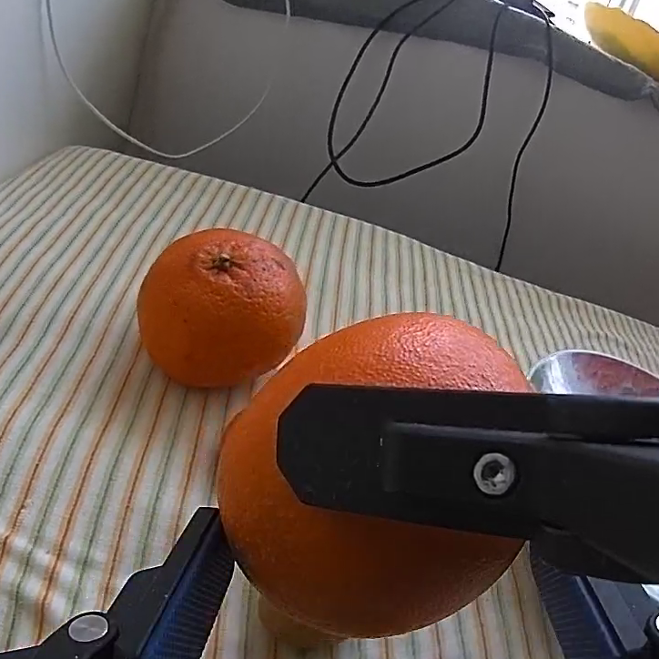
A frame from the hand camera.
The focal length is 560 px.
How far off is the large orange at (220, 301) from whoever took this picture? 0.206 m, roughly.
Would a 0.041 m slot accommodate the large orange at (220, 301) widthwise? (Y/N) N
